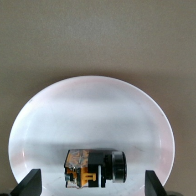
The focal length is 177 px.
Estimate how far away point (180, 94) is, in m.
0.200
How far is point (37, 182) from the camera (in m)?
0.141
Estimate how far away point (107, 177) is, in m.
0.194
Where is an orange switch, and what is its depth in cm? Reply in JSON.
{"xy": [94, 169], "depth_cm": 18.4}
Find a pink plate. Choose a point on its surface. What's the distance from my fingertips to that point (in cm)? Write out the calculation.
Where the fingertips would meet: pixel (94, 174), depth ≈ 16.4 cm
Pink plate: pixel (91, 109), depth ≈ 19.9 cm
Ahead = object depth − fingertip depth = 19.9 − 16.4 = 3.5 cm
Right of the fingertips ≈ -0.6 cm
Down from the fingertips ≈ -6.0 cm
Total distance = √(ahead² + right² + down²) = √(3.5² + (-0.6)² + (-6.0)²) = 7.0 cm
